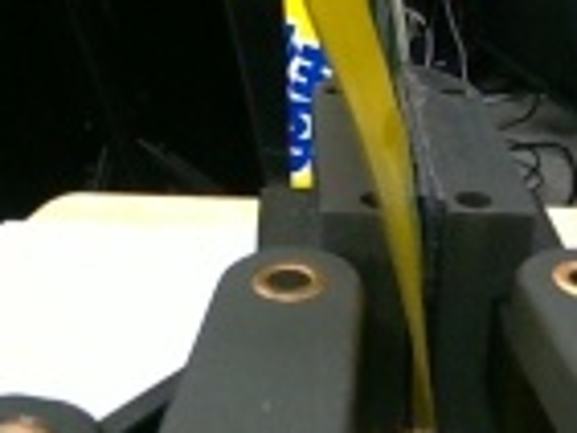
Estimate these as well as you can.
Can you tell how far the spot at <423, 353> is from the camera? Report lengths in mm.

83 mm

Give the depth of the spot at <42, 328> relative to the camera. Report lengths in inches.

22.6 in

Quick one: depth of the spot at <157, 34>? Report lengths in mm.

1581 mm

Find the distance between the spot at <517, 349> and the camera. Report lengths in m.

0.073 m

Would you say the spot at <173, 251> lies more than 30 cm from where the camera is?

yep

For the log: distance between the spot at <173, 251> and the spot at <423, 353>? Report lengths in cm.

53.8 cm

